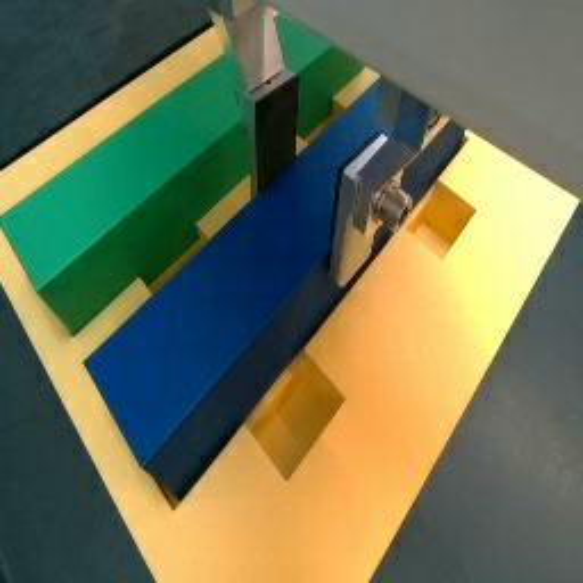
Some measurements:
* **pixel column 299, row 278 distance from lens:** 13 cm
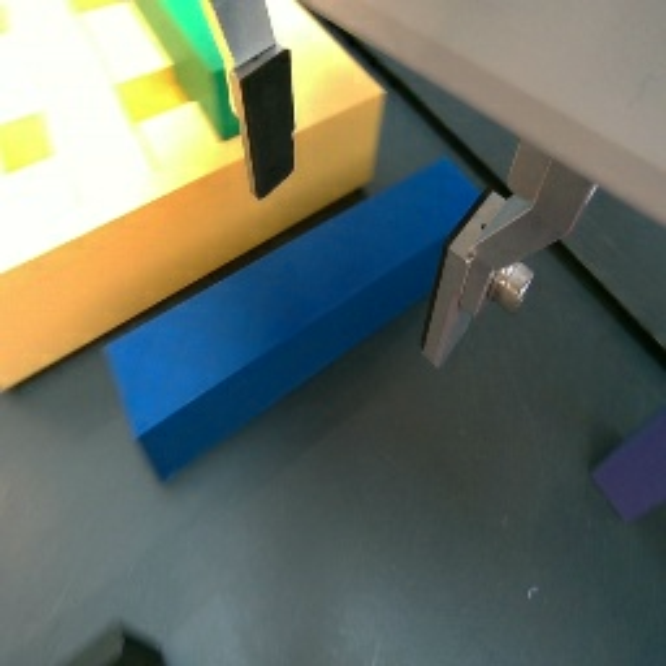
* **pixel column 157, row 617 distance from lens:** 16 cm
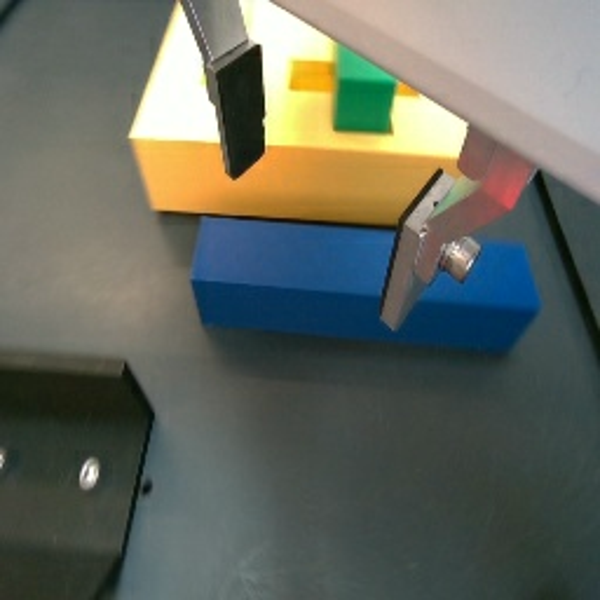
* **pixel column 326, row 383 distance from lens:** 22 cm
